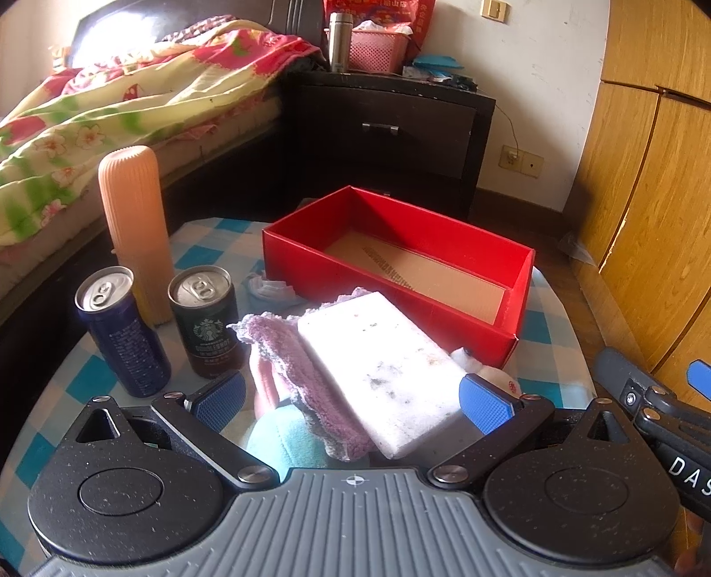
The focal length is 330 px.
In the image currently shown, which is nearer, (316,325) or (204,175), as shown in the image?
(316,325)

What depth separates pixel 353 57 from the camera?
2.612 feet

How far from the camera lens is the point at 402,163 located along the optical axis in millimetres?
805

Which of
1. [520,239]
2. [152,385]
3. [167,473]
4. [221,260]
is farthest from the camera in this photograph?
[520,239]

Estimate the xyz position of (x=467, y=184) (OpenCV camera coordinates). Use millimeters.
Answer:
(292, -302, 800)

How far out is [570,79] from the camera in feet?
2.628

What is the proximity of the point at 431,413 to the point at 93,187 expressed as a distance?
445 mm

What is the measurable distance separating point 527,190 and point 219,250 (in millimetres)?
1154

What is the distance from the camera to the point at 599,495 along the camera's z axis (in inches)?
1.69

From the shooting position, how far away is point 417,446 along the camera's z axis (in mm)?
141

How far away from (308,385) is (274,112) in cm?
83.2

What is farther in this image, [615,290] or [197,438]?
[615,290]

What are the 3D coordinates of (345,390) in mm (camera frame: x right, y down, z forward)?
(-5, 45, 160)

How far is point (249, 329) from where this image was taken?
0.576ft

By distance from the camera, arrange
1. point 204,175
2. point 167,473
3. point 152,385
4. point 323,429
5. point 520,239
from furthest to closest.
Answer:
1. point 520,239
2. point 204,175
3. point 152,385
4. point 323,429
5. point 167,473

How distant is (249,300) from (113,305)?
187mm

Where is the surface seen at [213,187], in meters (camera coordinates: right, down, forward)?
(-0.283, -0.224, 0.591)

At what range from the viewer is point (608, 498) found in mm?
42

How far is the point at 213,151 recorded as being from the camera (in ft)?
1.866

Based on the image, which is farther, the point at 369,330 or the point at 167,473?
the point at 369,330

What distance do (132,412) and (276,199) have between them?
0.881m

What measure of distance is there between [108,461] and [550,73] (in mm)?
1359

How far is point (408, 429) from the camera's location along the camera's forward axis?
0.462ft
